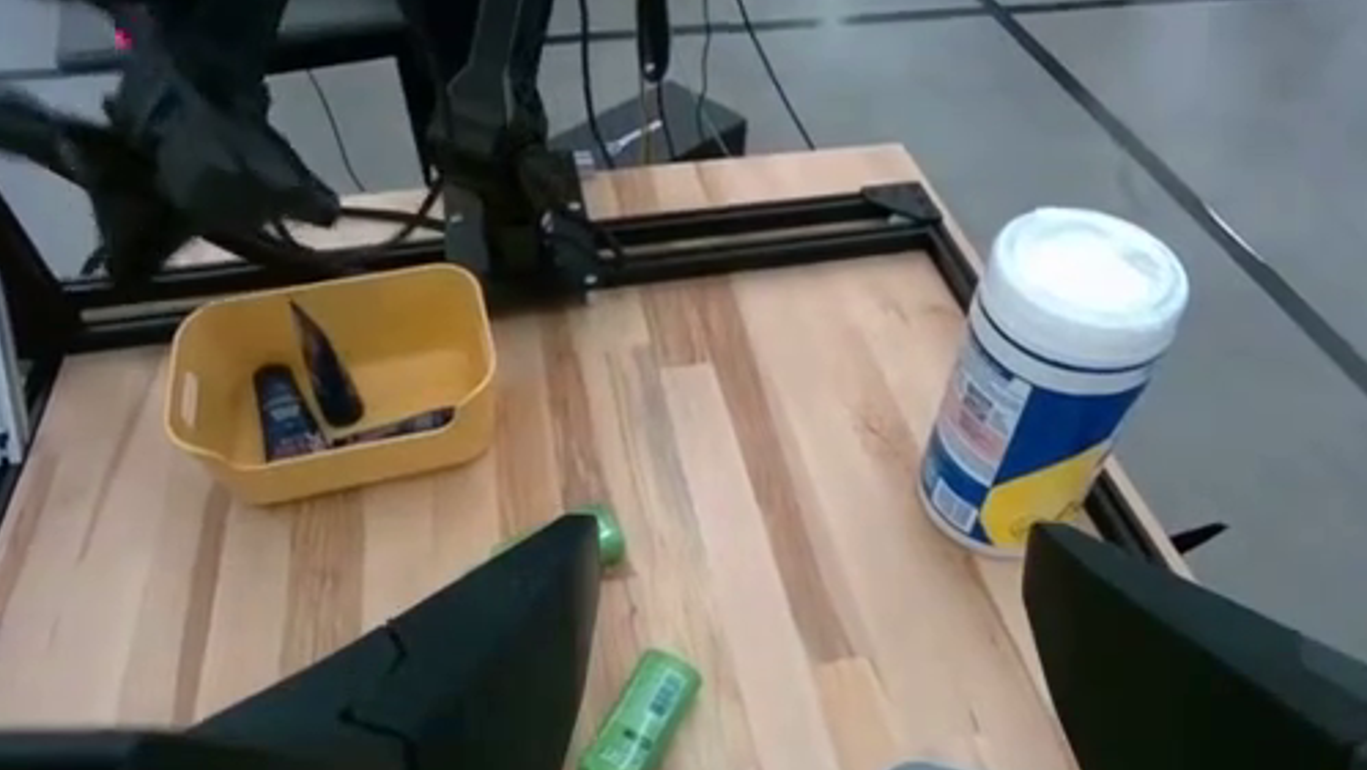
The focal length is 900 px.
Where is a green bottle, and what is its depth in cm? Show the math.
Location: (634, 738)
Opposite edges: (603, 726), (659, 760)
Span in the image = √((659 − 603)² + (760 − 726)²) = 66 px
Real span ≈ 3.6 cm
Depth = focal length × real span ÷ span in the image = 900 × 3.6 ÷ 66 = 49.1 cm
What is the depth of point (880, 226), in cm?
84.2
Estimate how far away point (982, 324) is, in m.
0.504
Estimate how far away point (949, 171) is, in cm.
267.9
